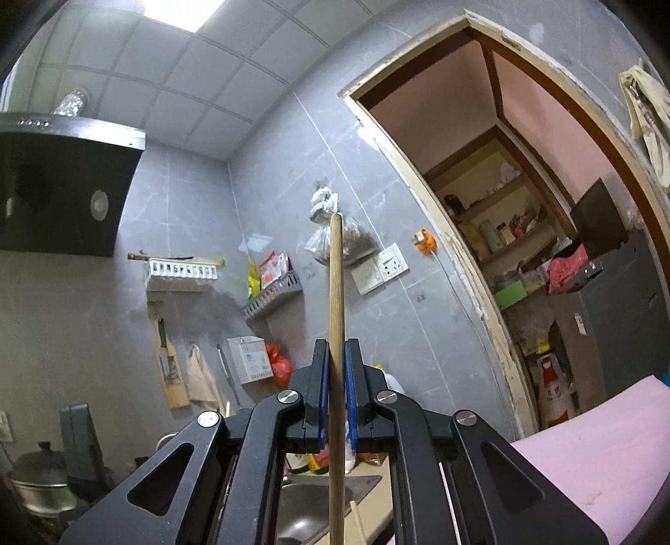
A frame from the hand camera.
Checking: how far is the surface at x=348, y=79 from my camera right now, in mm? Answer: 869 millimetres
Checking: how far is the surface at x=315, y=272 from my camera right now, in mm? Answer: 906 millimetres
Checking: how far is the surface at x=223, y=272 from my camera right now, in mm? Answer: 1006 millimetres
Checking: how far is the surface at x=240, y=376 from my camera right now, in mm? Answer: 804 millimetres
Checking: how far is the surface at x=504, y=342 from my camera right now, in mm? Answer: 546 millimetres
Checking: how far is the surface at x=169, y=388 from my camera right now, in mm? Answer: 610 millimetres
